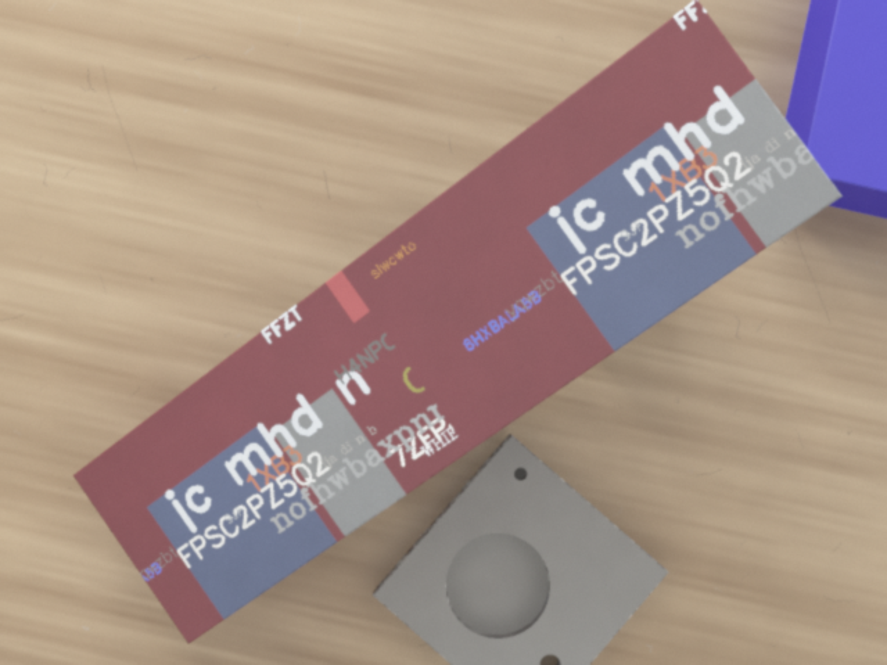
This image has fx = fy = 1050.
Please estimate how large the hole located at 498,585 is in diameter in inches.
Approx. 1.4 inches
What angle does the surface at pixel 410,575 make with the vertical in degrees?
Approx. 90°
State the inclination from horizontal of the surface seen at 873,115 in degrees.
Approx. 0°
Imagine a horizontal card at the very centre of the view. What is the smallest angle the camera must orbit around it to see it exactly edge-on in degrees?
Approx. 87°
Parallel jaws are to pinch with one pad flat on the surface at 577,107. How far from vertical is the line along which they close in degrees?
Approx. 15°
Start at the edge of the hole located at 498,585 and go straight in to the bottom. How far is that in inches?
Approx. 0.2 inches
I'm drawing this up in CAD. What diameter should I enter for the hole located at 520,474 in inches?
Approx. 0.2 inches
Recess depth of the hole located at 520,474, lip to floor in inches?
Approx. 0.2 inches
